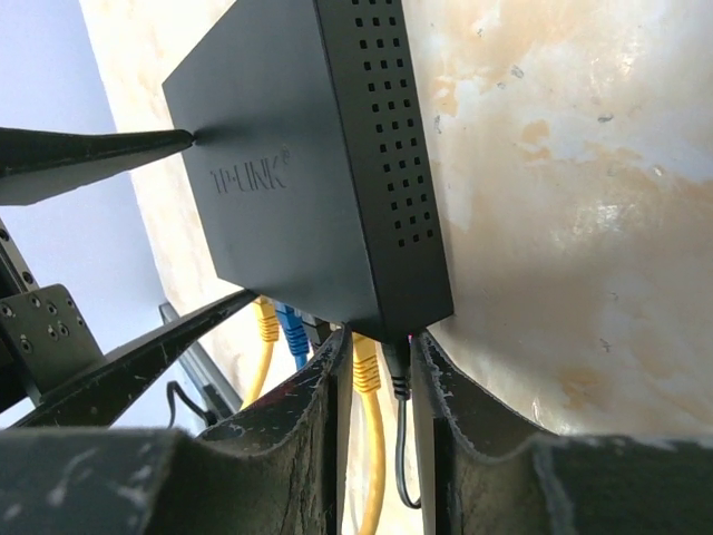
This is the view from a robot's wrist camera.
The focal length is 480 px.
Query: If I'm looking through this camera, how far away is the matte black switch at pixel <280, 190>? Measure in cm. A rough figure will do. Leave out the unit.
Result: 16
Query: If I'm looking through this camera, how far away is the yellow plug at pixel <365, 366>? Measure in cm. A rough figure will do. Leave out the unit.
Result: 17
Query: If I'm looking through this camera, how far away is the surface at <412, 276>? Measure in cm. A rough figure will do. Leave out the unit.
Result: 13
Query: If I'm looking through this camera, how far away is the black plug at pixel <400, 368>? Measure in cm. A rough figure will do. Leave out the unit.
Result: 14
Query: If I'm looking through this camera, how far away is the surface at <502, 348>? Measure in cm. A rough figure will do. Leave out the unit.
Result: 13
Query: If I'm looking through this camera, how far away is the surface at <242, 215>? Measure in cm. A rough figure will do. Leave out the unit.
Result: 20
